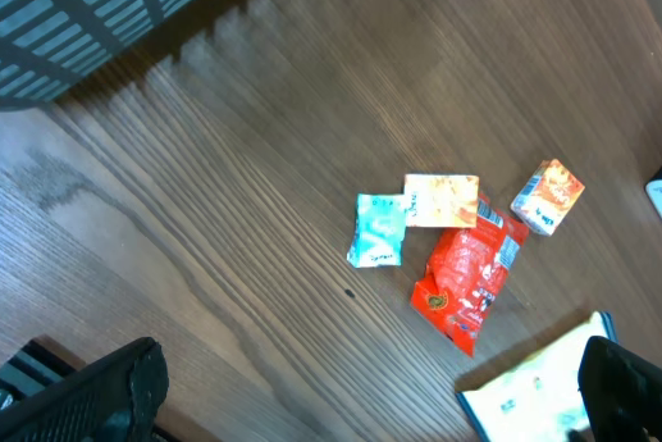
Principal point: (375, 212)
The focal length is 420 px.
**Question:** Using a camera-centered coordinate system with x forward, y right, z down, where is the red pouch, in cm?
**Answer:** (43.1, 8.9, 7.8)

